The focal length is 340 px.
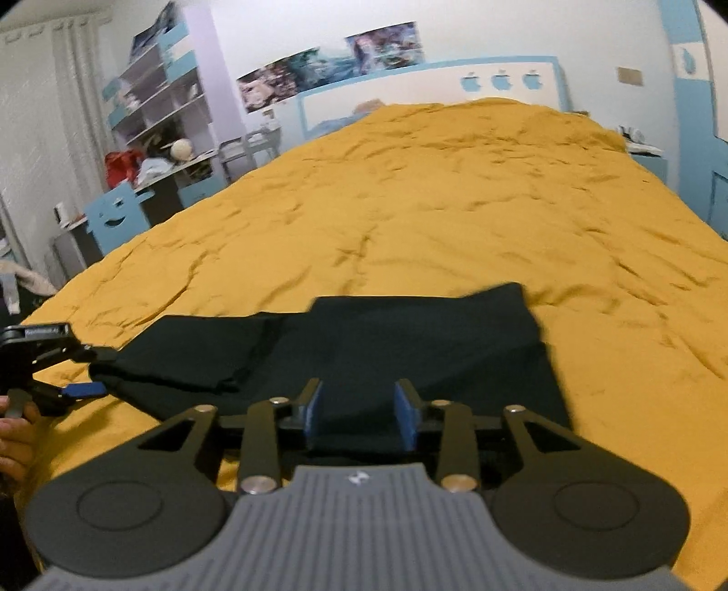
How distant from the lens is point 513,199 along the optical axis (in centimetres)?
58.1

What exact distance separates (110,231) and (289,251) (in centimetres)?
197.5

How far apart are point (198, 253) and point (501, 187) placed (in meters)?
0.687

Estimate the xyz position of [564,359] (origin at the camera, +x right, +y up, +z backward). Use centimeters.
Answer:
(16.3, -4.4, -23.8)

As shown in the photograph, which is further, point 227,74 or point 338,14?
point 227,74

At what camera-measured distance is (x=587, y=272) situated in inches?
13.23

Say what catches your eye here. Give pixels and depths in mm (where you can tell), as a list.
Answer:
- nightstand [646,154]
- yellow bedspread [455,204]: 617 mm
- cluttered desk [136,177]

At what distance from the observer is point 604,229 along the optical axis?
1.377 feet

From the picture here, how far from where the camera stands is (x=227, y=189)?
116.2cm

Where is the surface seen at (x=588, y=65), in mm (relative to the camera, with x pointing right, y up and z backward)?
(1275, 1352, -1238)

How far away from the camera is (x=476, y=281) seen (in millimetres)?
385

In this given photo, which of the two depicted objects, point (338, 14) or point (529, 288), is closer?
point (529, 288)

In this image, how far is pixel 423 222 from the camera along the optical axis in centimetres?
57.6

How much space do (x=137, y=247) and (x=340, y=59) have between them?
1760 mm

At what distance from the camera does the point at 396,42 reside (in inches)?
63.18

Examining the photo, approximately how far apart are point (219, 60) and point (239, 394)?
2.732 meters

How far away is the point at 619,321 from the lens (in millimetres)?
258

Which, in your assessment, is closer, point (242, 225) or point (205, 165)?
point (242, 225)
